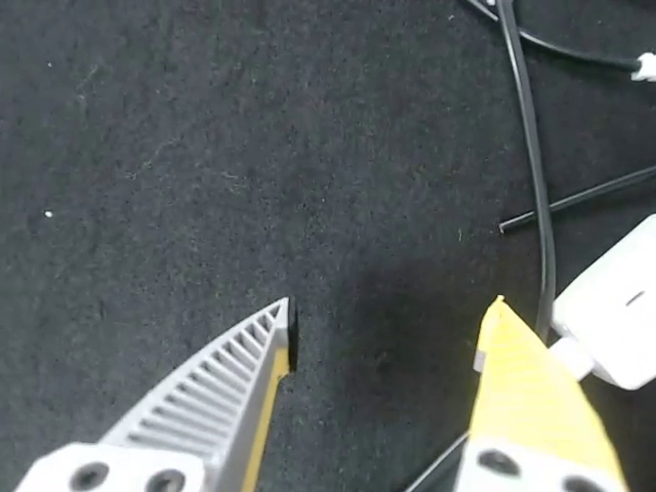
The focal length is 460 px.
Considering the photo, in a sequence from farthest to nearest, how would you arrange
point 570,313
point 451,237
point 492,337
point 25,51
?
point 25,51 > point 451,237 > point 570,313 > point 492,337

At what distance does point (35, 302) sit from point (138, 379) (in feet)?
0.153

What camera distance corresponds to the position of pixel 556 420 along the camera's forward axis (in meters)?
0.082

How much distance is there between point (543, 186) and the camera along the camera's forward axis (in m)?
0.151

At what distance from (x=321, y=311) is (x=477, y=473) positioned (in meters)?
0.087

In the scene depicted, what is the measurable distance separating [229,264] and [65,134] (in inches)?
3.04

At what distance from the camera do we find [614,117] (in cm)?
15.1

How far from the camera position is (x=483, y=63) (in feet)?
0.515

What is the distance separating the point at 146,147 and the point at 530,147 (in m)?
0.131

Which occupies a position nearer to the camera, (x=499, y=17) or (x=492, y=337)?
(x=492, y=337)

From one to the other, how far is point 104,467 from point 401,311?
10.1cm

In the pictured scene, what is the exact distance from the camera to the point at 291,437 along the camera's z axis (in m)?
0.152

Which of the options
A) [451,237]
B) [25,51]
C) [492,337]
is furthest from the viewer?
[25,51]

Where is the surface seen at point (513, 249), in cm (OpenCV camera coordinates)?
(6.3, 0.3, 15.0)

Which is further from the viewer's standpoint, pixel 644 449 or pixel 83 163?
pixel 83 163

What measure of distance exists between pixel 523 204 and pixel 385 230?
0.147 ft

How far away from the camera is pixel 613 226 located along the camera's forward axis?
14.8 centimetres

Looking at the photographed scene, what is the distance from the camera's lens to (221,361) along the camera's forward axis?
0.338ft

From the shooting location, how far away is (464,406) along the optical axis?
0.484 feet

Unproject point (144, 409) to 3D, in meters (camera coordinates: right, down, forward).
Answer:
(-0.032, 0.031, 0.087)

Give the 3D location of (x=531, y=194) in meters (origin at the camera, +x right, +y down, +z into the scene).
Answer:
(0.069, -0.015, 0.151)

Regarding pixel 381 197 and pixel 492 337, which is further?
pixel 381 197

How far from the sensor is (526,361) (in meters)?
0.099
